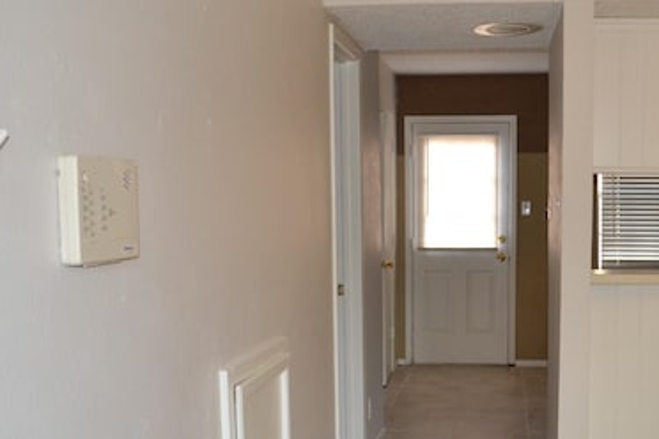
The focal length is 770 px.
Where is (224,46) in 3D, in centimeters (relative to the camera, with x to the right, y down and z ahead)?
(-26, -43, 200)

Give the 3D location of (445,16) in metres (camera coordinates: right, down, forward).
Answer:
(0.49, -0.85, 3.24)

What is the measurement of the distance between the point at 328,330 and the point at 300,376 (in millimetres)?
493

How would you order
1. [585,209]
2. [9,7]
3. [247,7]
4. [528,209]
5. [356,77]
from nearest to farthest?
[9,7] → [247,7] → [585,209] → [356,77] → [528,209]

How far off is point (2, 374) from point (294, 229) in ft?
5.19

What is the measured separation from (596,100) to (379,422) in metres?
2.26

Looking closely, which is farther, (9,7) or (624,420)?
(624,420)

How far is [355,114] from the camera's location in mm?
3861

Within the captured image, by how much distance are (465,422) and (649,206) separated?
5.83 ft

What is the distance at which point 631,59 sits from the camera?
10.3 feet

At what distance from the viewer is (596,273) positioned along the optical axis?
3.10 metres

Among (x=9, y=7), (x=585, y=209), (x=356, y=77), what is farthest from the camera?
(x=356, y=77)

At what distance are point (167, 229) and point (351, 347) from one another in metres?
2.35

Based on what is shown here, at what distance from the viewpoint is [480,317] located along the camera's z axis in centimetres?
639

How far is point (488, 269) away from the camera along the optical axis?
6375 millimetres

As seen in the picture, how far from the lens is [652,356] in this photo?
3157mm

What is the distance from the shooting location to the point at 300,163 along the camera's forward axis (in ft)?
8.98

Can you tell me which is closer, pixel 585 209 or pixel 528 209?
pixel 585 209

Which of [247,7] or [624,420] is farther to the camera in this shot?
[624,420]

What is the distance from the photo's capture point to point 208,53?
1889 mm

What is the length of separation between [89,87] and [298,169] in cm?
137

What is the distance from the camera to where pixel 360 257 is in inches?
153

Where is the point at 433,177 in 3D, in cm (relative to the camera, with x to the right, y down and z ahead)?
(88, -35, 646)
